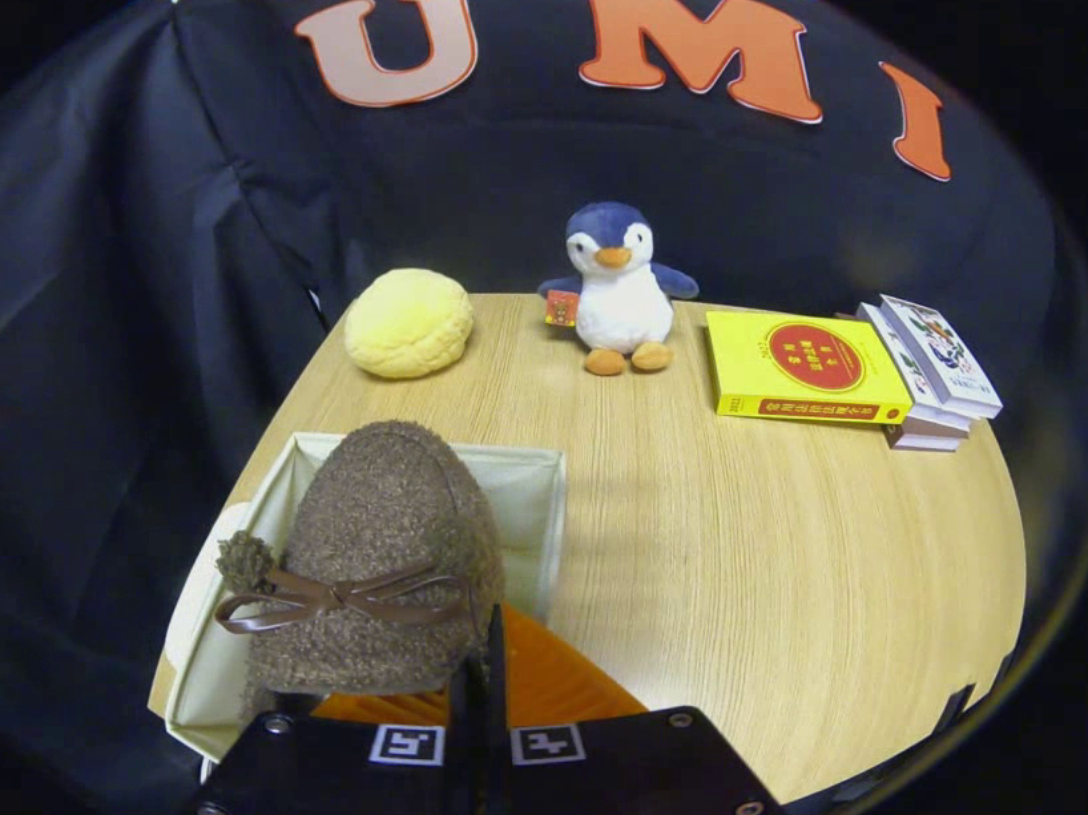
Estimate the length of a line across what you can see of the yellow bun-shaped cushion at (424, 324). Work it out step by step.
True span ≈ 16.4 cm
Edge pixels: (342, 324), (474, 324)
Span in pixels = 474 − 342 = 132 px
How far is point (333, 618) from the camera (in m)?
0.113
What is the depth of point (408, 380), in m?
0.566
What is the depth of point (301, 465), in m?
0.302
